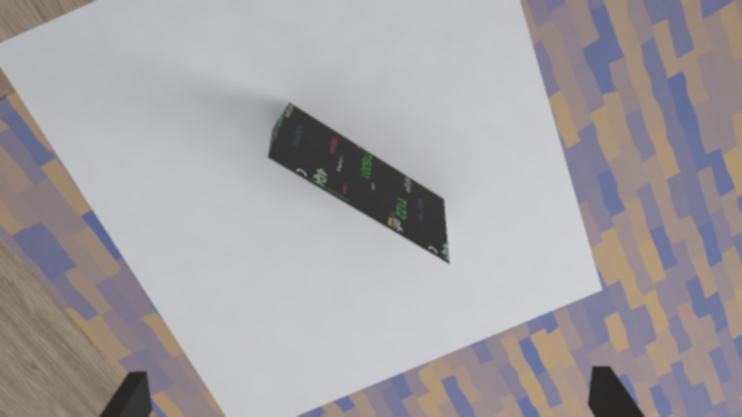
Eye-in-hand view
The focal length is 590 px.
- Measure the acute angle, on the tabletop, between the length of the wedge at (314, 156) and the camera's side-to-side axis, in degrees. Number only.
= 34
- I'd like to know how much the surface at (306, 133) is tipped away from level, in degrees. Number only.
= 73
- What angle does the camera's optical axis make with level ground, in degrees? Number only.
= 68
